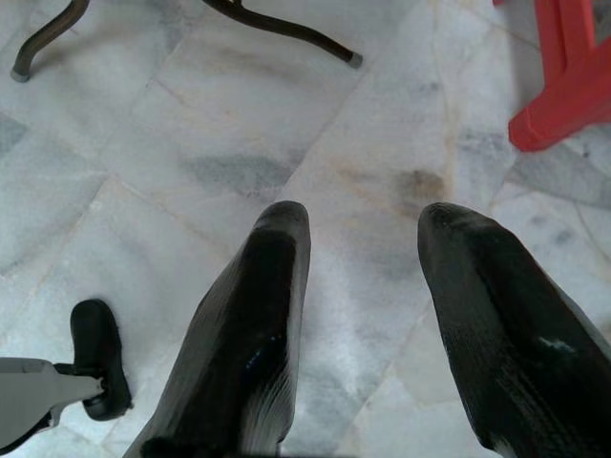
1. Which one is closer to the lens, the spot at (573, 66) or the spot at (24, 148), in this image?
Closer: the spot at (573, 66)
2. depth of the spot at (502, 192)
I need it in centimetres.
The spot at (502, 192) sits about 69 cm away.
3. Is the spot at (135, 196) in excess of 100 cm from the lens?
Nope.
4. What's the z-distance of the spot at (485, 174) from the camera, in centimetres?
Looks like 69 cm.
